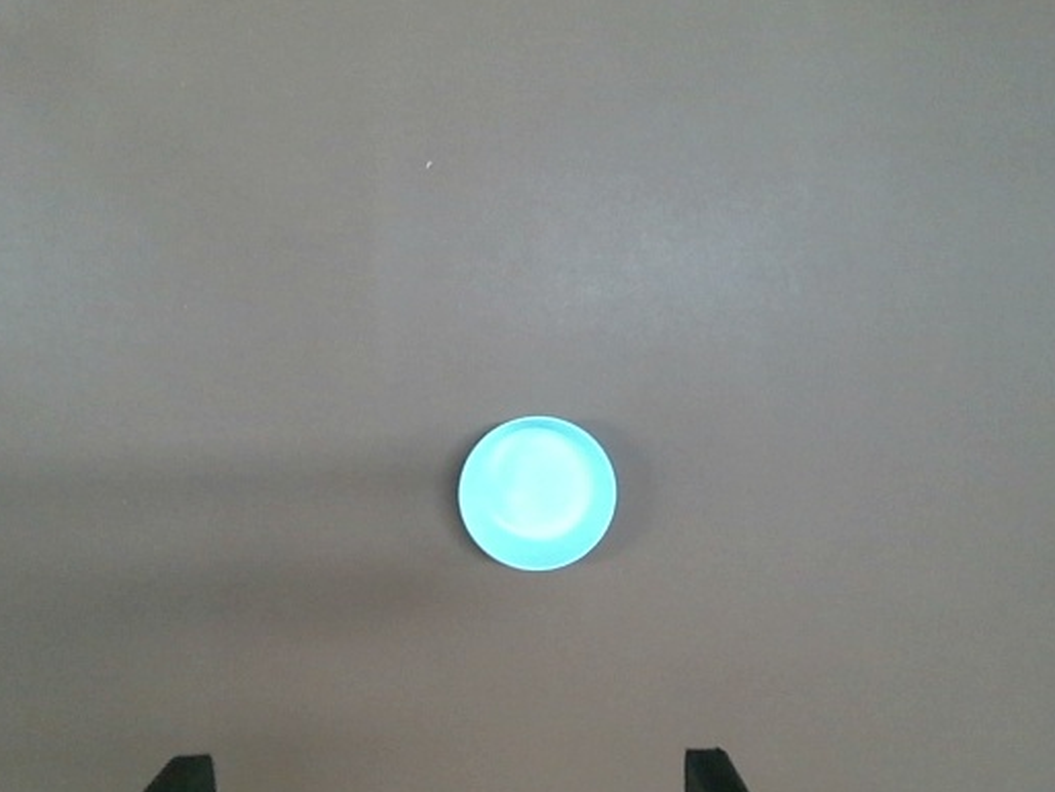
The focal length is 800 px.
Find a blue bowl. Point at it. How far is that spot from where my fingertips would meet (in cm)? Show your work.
Where the fingertips would meet: at (451, 764), depth ≈ 16.4 cm
Blue bowl: at (538, 493), depth ≈ 64.5 cm
Forward = object depth − fingertip depth = 64.5 − 16.4 = 48.1 cm
Right of the fingertips ≈ 3.9 cm
Down from the fingertips ≈ -4.5 cm
Straight-line distance = √(forward² + right² + down²) = √(48.1² + 3.9² + (-4.5)²) = 48.5 cm
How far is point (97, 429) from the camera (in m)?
0.652
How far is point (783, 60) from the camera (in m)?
0.593
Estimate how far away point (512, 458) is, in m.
0.636
